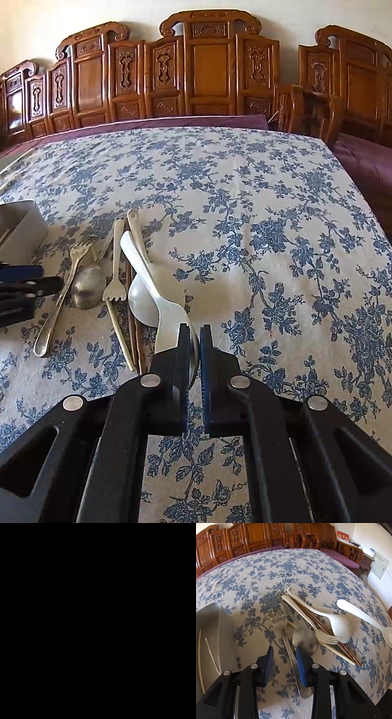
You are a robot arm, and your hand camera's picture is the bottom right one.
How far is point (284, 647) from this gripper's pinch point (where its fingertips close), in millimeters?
22

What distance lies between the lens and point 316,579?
26.3 centimetres

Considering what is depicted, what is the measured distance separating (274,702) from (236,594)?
0.265 m

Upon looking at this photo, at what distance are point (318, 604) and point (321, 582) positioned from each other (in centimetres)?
9.7

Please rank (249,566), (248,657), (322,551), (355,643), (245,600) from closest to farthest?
(248,657) → (355,643) → (245,600) → (249,566) → (322,551)

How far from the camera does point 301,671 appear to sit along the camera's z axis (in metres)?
0.077

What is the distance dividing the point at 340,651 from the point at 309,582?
0.200 m

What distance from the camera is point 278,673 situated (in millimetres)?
125

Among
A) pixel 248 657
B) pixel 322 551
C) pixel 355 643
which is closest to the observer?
pixel 248 657

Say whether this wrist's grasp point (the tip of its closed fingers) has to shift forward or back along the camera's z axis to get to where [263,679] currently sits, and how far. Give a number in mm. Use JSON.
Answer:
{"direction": "back", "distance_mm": 66}

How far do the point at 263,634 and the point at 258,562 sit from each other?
345mm

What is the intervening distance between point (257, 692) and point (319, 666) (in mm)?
108

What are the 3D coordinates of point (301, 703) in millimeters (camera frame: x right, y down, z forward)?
(16, 126, 100)

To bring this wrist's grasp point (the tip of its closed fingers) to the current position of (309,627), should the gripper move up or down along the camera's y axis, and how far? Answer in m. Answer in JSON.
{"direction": "up", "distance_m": 0.030}

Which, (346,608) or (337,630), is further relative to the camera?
(337,630)

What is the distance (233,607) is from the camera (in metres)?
0.189

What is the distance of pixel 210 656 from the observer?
119 millimetres

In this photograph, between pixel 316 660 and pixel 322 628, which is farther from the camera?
pixel 322 628

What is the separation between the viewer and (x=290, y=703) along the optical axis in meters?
0.100

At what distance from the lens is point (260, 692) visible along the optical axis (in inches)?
4.14

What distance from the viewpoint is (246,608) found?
0.613ft

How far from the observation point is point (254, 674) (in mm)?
65

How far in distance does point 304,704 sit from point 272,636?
12.8cm

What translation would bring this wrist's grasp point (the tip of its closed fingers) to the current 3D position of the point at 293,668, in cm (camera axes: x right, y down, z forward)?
(1.3, 3.3, 0.2)

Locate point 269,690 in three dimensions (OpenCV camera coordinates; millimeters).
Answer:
(-35, 106, 108)

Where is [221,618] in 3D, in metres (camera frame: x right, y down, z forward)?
(-0.115, -0.006, 0.116)
